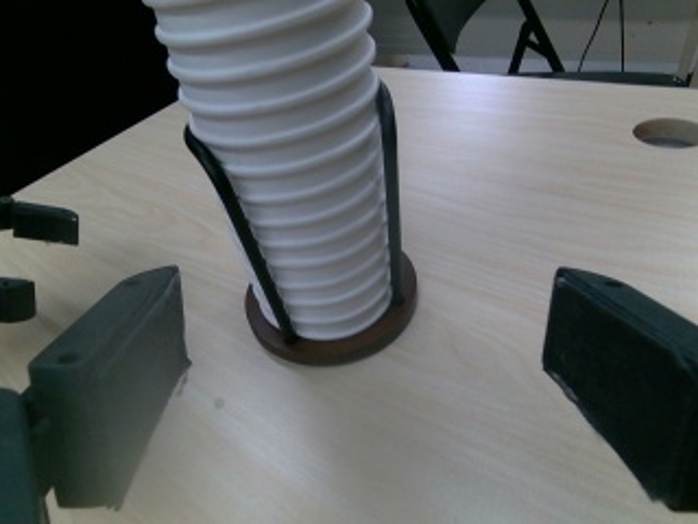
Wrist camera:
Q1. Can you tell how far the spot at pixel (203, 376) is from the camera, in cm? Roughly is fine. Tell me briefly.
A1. The camera sees the spot at pixel (203, 376) at a depth of 27 cm.

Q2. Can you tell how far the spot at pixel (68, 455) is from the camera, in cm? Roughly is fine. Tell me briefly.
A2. The camera sees the spot at pixel (68, 455) at a depth of 6 cm.

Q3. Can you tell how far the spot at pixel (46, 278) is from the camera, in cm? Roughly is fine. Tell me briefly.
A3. The camera sees the spot at pixel (46, 278) at a depth of 37 cm.

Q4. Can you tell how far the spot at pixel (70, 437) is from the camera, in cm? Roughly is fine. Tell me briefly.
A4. The camera sees the spot at pixel (70, 437) at a depth of 6 cm.

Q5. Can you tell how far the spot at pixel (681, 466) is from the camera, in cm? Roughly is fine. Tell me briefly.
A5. The camera sees the spot at pixel (681, 466) at a depth of 7 cm.

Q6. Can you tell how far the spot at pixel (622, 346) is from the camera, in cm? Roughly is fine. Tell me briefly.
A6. The camera sees the spot at pixel (622, 346) at a depth of 8 cm.

